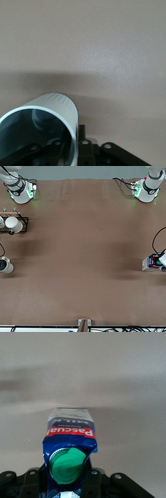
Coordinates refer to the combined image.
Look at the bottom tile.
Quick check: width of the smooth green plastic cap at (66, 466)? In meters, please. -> roughly 0.029 meters
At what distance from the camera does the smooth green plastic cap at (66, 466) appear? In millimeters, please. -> roughly 113 millimeters
